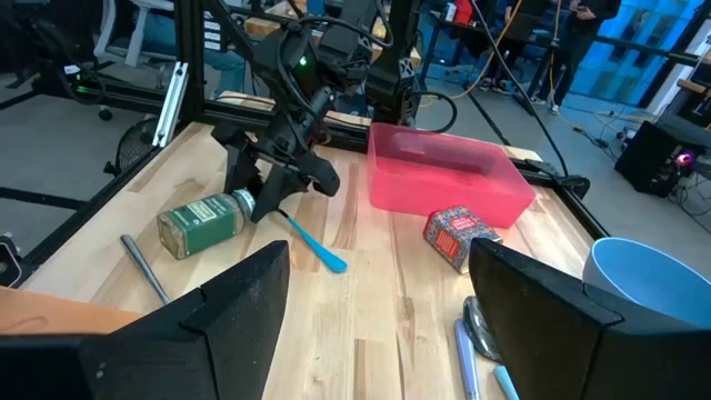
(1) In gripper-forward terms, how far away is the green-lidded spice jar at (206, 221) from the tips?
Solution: 10.2 inches
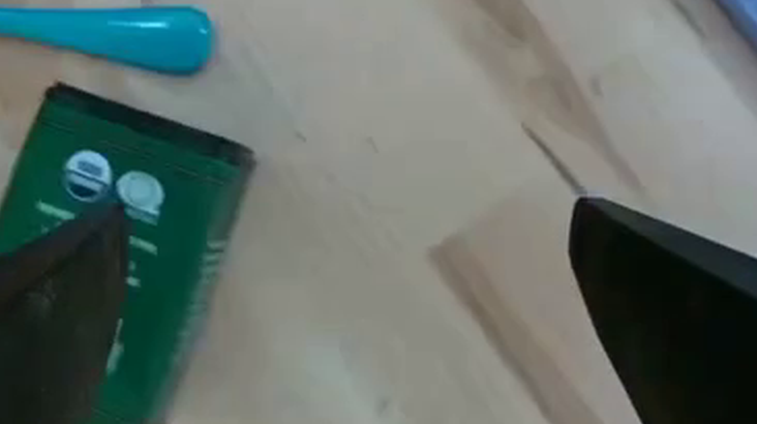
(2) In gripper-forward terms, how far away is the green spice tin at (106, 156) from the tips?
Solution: 2.6 inches
